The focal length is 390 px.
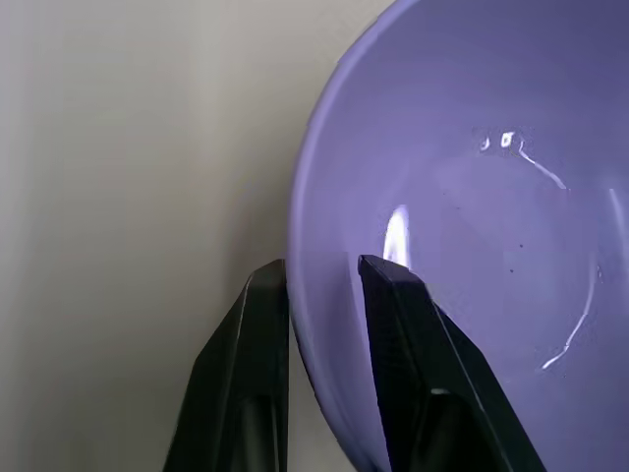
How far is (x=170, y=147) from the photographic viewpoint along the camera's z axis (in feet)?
0.40

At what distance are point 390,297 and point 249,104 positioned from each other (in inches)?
3.33

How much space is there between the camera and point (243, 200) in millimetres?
121

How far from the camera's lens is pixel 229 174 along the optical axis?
0.400 feet

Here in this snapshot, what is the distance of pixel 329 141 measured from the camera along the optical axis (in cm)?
7.4

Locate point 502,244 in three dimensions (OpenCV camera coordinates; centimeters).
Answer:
(6.2, 0.3, 12.4)

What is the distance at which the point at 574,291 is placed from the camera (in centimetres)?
12.7

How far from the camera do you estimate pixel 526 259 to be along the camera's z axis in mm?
125

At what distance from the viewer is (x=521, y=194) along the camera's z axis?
12.6 centimetres

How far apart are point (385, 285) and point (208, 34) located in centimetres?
10.9

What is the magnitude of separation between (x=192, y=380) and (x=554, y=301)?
118 millimetres

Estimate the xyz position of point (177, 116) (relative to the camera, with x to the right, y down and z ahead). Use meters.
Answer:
(-0.042, -0.038, 0.123)

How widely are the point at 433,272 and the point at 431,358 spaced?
0.194 feet

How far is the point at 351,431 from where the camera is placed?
7.1cm

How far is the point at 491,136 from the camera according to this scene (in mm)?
120

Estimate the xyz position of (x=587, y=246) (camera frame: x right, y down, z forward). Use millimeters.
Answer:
(93, 4, 128)

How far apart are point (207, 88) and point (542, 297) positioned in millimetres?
128

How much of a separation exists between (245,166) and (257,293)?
63 mm
